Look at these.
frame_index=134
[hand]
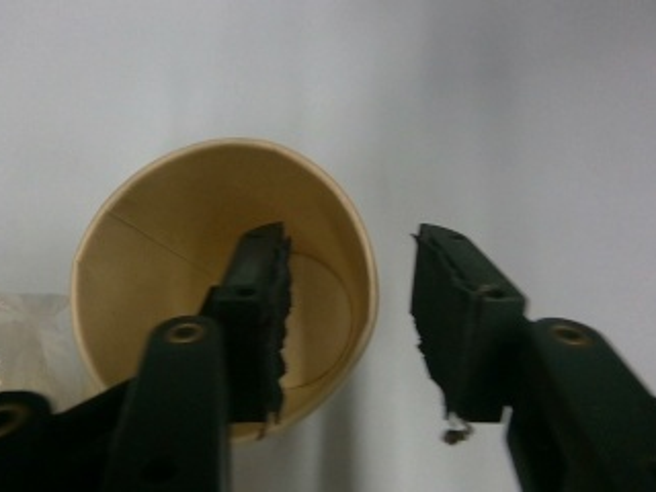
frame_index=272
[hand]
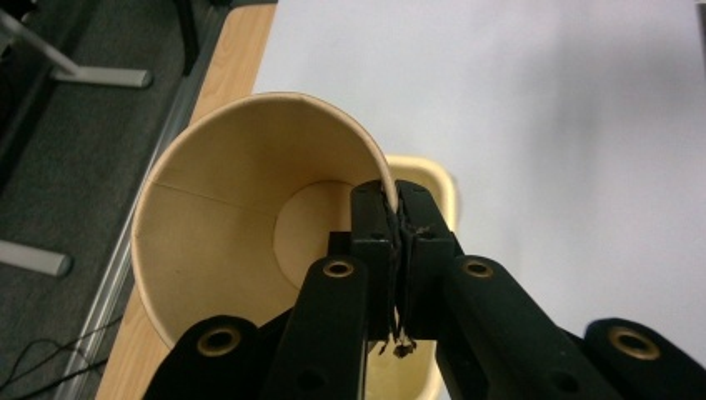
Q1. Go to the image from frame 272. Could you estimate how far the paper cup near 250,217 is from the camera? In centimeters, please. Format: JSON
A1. {"result_cm": 16.8}

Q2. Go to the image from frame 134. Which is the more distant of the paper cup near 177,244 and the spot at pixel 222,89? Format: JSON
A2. {"result": "spot at pixel 222,89"}

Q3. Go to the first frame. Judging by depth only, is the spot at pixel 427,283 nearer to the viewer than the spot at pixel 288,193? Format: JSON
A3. {"result": true}

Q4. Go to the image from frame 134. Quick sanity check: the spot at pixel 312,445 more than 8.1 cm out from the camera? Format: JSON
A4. {"result": true}

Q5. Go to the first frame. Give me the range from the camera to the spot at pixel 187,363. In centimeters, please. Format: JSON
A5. {"result_cm": 6.3}

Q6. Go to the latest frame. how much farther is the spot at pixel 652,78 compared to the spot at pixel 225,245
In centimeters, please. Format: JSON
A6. {"result_cm": 22.0}

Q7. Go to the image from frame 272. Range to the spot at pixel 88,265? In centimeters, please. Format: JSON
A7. {"result_cm": 125.4}

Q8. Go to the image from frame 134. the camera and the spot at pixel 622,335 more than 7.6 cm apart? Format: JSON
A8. {"result": true}

